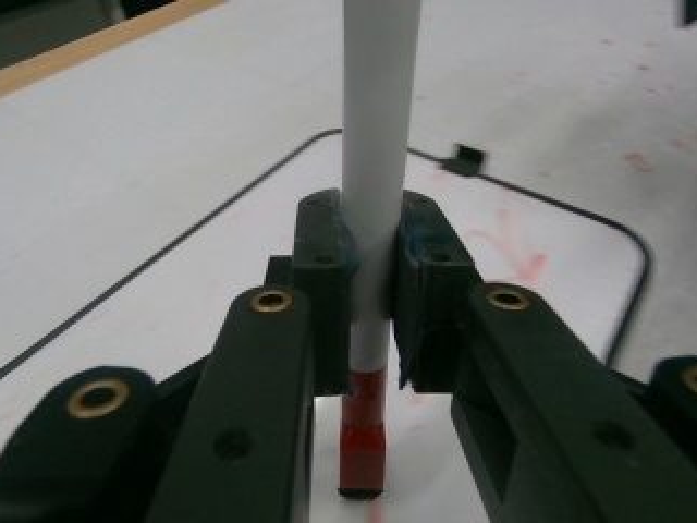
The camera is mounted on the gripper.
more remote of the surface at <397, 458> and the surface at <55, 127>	surface at <55, 127>
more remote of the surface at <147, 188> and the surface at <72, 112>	surface at <72, 112>
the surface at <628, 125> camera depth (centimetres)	25
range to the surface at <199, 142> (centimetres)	25
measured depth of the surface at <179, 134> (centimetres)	26
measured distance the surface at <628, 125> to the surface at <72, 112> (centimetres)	32
